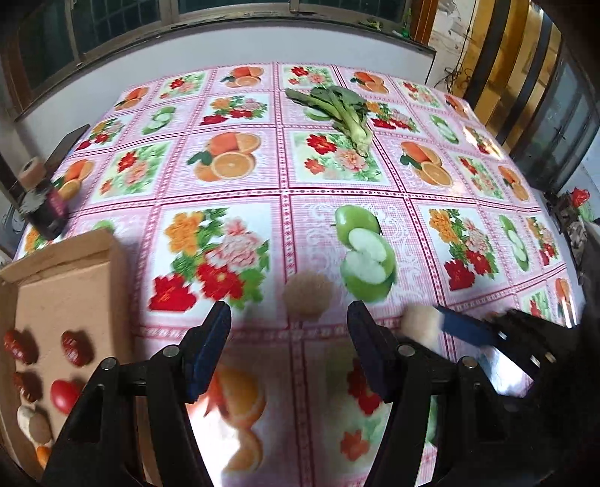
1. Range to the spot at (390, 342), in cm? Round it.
Somewhere near 8 cm.
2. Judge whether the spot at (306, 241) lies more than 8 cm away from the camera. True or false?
true
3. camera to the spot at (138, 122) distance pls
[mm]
I'd estimate 282 mm.
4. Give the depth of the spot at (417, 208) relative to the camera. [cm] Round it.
Around 21 cm.
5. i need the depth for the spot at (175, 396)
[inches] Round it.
Around 2 in.
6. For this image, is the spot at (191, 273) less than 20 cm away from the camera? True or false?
true
